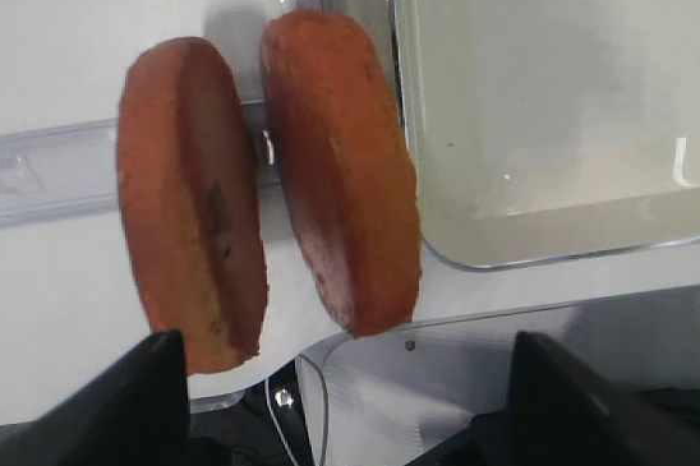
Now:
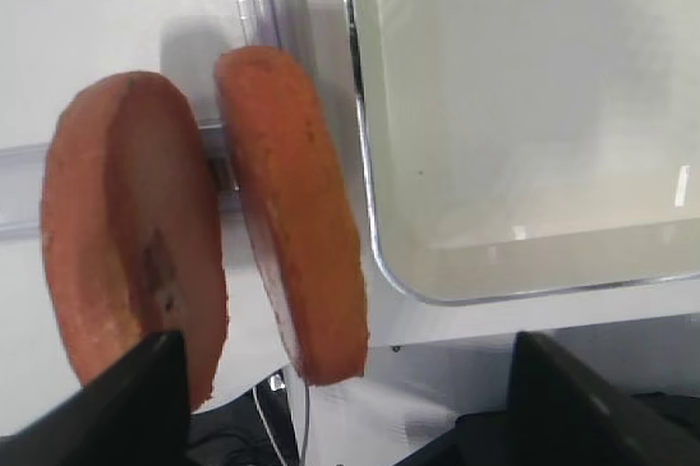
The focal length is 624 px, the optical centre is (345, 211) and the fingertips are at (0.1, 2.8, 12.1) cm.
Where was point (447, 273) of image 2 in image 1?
[475, 241]
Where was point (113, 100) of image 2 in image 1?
[178, 54]
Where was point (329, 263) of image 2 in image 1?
[388, 196]
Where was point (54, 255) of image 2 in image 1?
[129, 192]
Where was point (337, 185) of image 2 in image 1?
[395, 123]
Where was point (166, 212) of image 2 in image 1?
[221, 168]
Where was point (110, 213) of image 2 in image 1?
[181, 154]
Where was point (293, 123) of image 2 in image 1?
[351, 66]
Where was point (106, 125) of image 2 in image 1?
[175, 75]
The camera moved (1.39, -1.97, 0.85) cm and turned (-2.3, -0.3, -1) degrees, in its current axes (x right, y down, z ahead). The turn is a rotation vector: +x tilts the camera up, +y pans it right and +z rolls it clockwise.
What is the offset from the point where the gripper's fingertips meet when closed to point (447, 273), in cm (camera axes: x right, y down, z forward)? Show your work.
Match in image 1: (475, 241)
Lens distortion: small
With the camera's turn undone = (475, 241) rotated by (2.3, 0.3, 1) degrees = (478, 218)
Shift in y = 218 - 273 = -55 px
Pixels from centre = 218 - 211 = 7 px
Depth = (focal length · move down - pixels from centre · move ahead) / shift = (624 · (-1.97) - 7 · 0.85) / (-55) = (-1229.28 - 5.95) / (-55) = -1235.23 / (-55) = 22.5 cm
Right of the camera = (x - centre x) · depth / focal length = (447 - 345) · 22.5 / 624 = 3.7 cm
Down from the camera = (y - centre y) · depth / focal length = (273 - 211) · 22.5 / 624 = 2.2 cm
From the fingertips = (right, down, depth) - fingertips = (3.7, 2.2, 22.5) - (0.1, 2.8, 12.1) = (3.6, -0.6, 10.4) cm
Would closing now pinch that exact spot? no
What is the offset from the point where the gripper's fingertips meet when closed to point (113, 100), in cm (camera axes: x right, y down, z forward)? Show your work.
Match in image 1: (178, 54)
Lens distortion: small
With the camera's turn undone = (178, 54) rotated by (2.3, 0.3, 1) degrees = (183, 24)
Shift in y = 24 - 100 = -76 px
Pixels from centre = 24 - 211 = -187 px
Depth = (focal length · move down - pixels from centre · move ahead) / shift = (624 · (-1.97) - (-187) · 0.85) / (-76) = (-1229.28 - (-158.95)) / (-76) = -1070.33 / (-76) = 14.1 cm
Right of the camera = (x - centre x) · depth / focal length = (113 - 345) · 14.1 / 624 = -5.2 cm
Down from the camera = (y - centre y) · depth / focal length = (100 - 211) · 14.1 / 624 = -2.5 cm
From the fingertips = (right, down, depth) - fingertips = (-5.2, -2.5, 14.1) - (0.1, 2.8, 12.1) = (-5.3, -5.3, 2.0) cm
Would closing now pinch that exact spot? no
